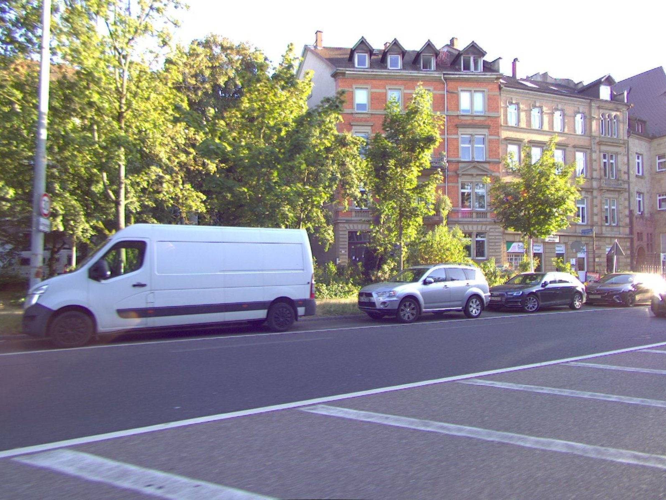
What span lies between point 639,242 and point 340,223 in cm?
2821

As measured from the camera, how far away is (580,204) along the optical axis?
36236 millimetres

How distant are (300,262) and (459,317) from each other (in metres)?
5.28

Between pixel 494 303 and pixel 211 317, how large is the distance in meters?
11.5

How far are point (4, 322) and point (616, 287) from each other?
21.2 m

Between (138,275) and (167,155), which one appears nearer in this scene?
(138,275)

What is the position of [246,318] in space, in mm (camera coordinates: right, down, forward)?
(-2406, 1804, 11273)

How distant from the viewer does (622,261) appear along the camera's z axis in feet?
121

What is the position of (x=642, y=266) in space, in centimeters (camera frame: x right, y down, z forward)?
(2860, 142, 3830)

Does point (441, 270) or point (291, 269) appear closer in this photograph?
point (291, 269)

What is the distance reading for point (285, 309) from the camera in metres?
9.91

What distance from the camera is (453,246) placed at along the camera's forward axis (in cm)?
2129

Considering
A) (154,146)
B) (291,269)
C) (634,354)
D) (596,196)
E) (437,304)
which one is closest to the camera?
(634,354)

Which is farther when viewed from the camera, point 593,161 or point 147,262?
point 593,161

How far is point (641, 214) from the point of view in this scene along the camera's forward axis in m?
38.8

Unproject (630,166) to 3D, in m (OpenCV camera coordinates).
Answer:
(27.39, -7.39, 38.25)

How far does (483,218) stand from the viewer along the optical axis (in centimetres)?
3292

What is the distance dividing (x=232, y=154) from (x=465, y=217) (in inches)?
995

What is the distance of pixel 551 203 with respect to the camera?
18553mm

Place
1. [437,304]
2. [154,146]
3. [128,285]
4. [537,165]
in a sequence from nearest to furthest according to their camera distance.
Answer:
1. [128,285]
2. [437,304]
3. [154,146]
4. [537,165]

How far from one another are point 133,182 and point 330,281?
933 cm

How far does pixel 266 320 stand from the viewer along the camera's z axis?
9.73 meters

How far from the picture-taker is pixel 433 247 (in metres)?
20.7
